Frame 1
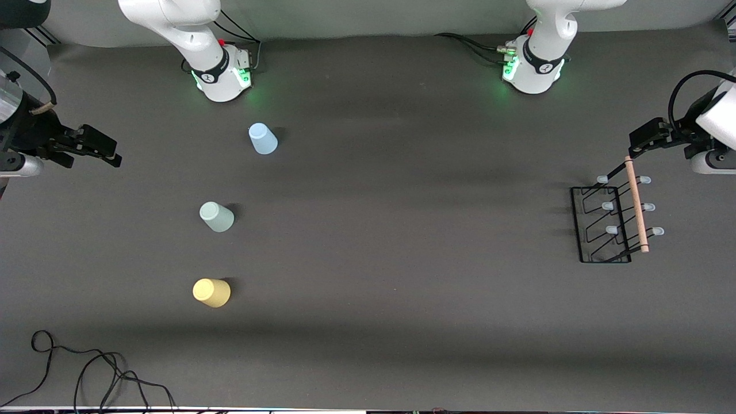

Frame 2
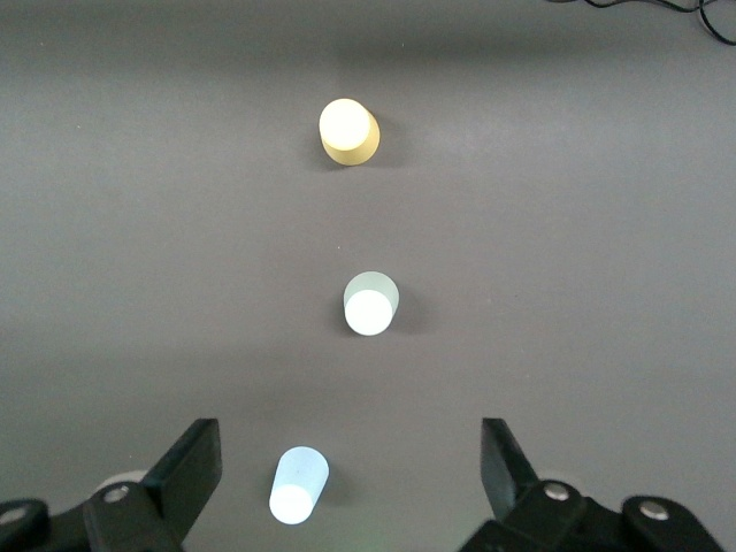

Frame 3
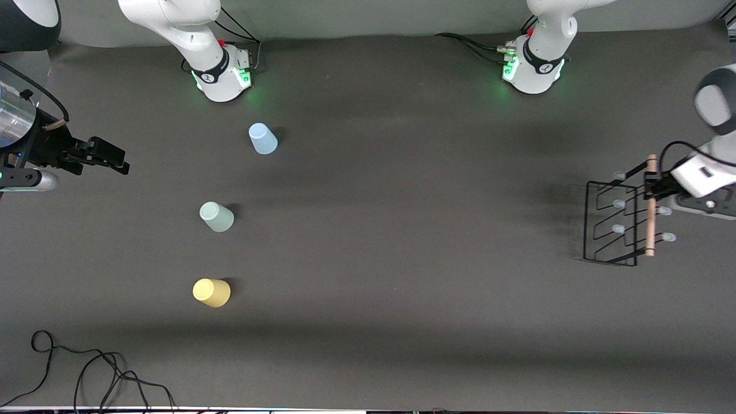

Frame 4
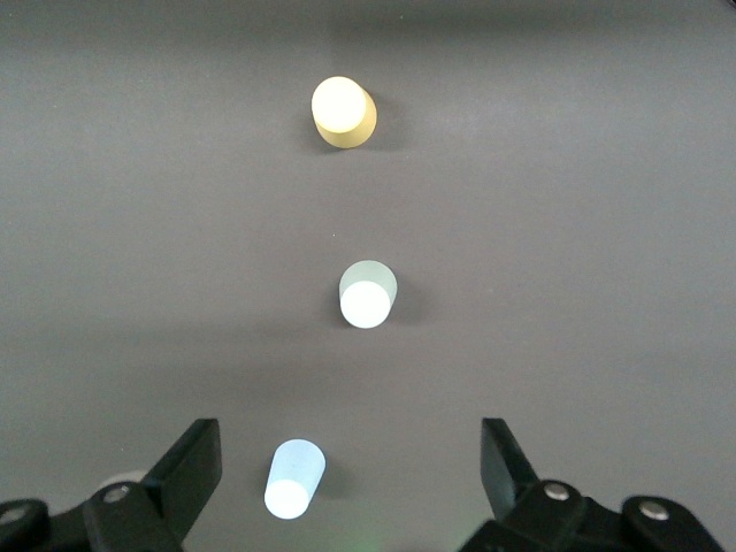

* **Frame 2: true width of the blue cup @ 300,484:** 7cm
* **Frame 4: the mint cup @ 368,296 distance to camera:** 49cm
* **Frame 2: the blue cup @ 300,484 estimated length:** 10cm
